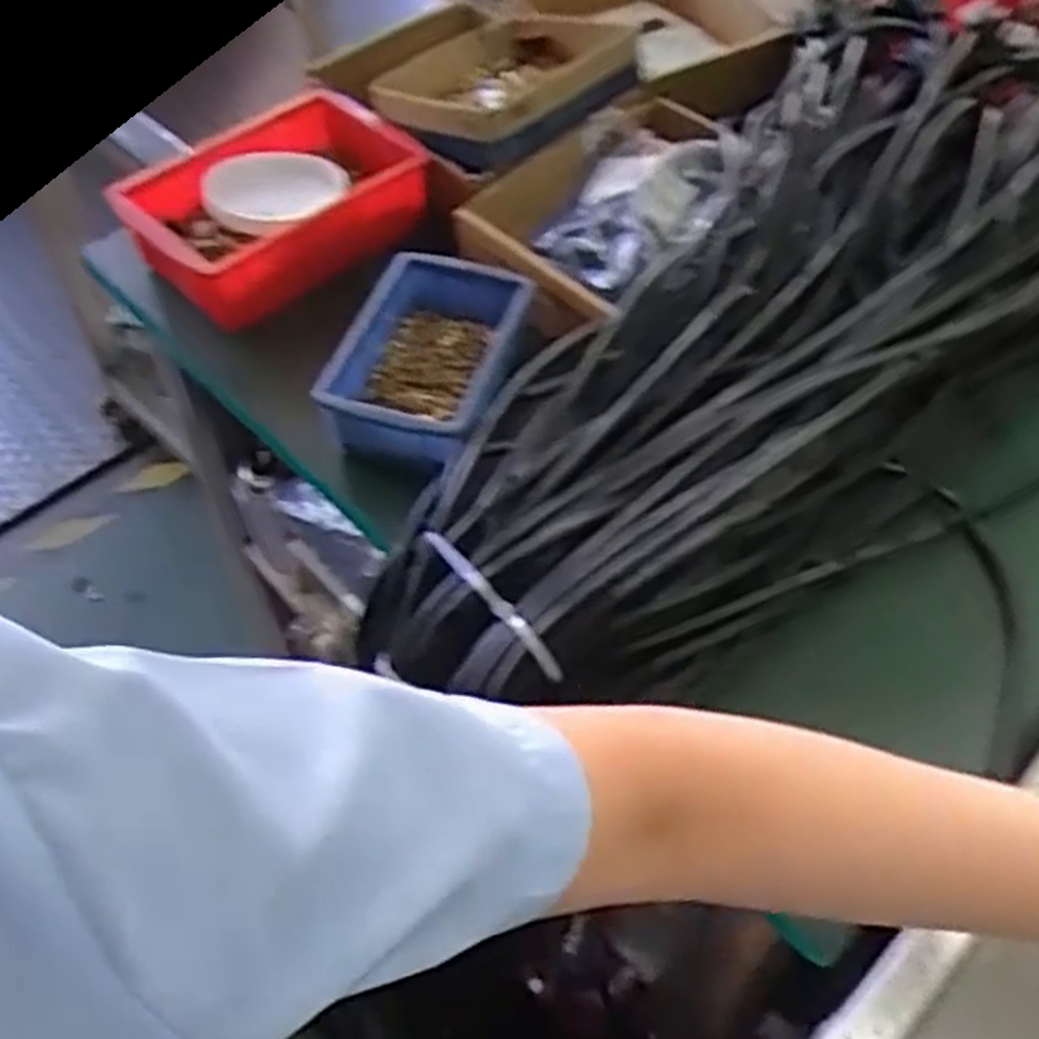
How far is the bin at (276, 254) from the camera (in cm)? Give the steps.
Opposite edges: (152, 269), (414, 139)
Actual size ≈ 20.9 cm
Size in pixels = √((414 - 152)² + (269 - 139)²) = 292 px
Focal length ≈ 1030 px
Distance = focal length · actual size / size in pixels = 1030 · 20.9 / 292 = 73.7 cm
